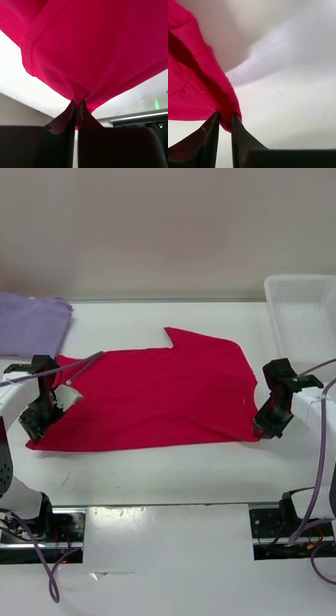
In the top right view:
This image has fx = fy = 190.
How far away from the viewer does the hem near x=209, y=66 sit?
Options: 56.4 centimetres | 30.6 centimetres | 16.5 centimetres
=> 16.5 centimetres
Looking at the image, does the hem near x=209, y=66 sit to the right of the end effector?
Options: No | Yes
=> No
